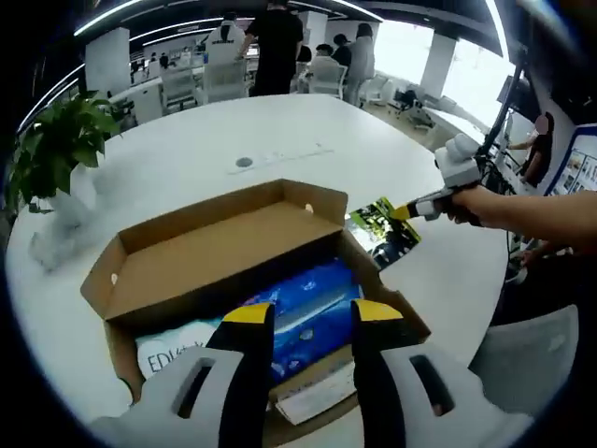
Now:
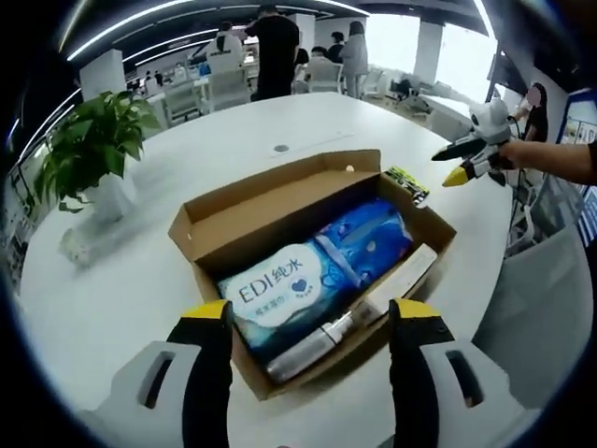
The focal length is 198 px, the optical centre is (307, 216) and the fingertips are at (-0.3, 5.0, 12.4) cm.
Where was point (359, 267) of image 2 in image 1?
[287, 356]
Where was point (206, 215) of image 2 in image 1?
[145, 245]
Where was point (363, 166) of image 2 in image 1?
[325, 213]
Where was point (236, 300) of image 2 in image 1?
[146, 367]
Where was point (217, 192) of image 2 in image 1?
[158, 220]
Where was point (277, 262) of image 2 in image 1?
[184, 337]
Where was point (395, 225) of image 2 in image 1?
[343, 314]
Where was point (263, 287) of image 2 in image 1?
[167, 362]
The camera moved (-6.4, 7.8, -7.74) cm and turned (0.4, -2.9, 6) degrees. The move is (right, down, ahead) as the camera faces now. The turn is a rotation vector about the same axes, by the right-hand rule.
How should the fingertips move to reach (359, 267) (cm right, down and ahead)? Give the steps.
In image 1: (287, 356)
Lens distortion: too large to triangulate
Estimated depth ≈ 23.6 cm
Right of the camera ≈ 6.5 cm
Down from the camera ≈ 6.3 cm
From the fingertips = (right, down, depth) - fingertips = (6.5, 6.3, 23.6) - (-0.3, 5.0, 12.4) = (6.8, 1.3, 11.2) cm
Between the fingers? no
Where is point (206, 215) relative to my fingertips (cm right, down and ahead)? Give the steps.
In image 1: (145, 245)
Lens distortion: too large to triangulate
Estimated depth ≈ 31.5 cm
Right of the camera ≈ -17.8 cm
Down from the camera ≈ -0.2 cm
From the fingertips = (right, down, depth) - fingertips = (-17.8, -0.2, 31.5) - (-0.3, 5.0, 12.4) = (-17.5, -5.2, 19.1) cm
Between the fingers? no
